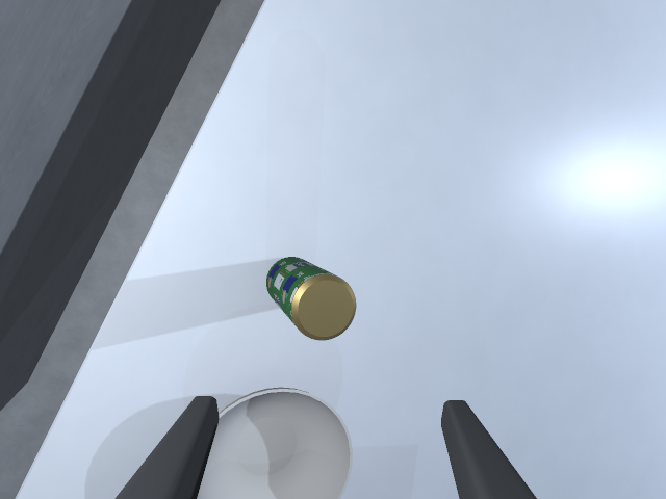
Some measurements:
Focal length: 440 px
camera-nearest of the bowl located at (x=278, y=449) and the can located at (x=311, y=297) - the can
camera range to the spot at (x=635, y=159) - 0.598 m
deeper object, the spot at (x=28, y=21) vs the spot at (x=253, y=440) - the spot at (x=253, y=440)
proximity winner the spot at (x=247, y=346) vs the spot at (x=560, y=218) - the spot at (x=247, y=346)
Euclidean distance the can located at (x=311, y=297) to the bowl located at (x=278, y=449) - 0.233 m
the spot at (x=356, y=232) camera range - 0.488 m
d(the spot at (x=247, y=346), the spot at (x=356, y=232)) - 0.169 m
